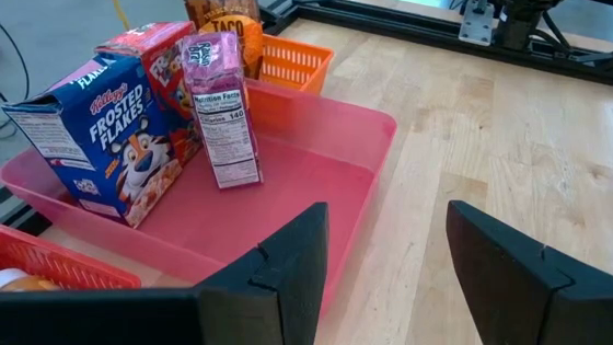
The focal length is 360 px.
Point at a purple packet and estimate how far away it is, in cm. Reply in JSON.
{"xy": [212, 66], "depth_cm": 25.5}
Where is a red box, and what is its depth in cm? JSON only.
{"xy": [149, 43], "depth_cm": 27.4}
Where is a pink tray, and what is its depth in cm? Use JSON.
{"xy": [324, 142], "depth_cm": 37.1}
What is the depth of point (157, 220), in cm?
30.1
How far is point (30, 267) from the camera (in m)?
0.23
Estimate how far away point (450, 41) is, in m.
0.57
